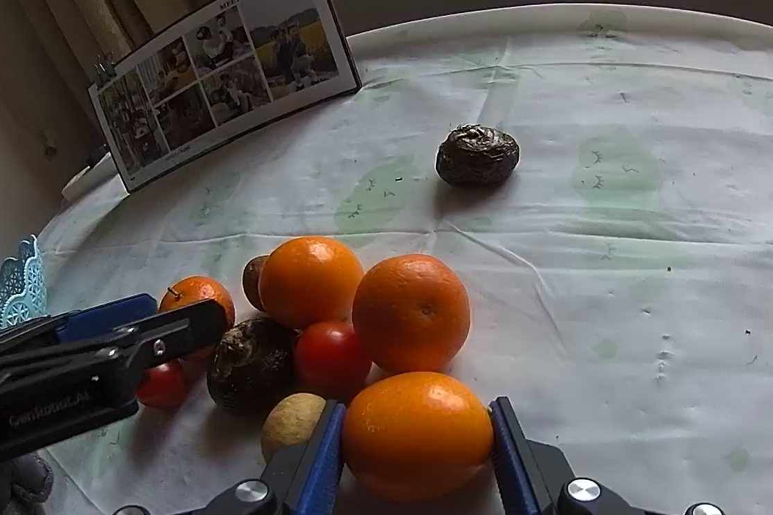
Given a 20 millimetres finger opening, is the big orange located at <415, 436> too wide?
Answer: Yes.
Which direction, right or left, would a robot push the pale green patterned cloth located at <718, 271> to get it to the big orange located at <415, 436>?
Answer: left
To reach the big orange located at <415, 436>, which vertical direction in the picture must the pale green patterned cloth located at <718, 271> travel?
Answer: down
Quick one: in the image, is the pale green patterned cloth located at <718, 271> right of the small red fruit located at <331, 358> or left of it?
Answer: right
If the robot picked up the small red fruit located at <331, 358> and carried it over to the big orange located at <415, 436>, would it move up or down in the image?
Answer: down
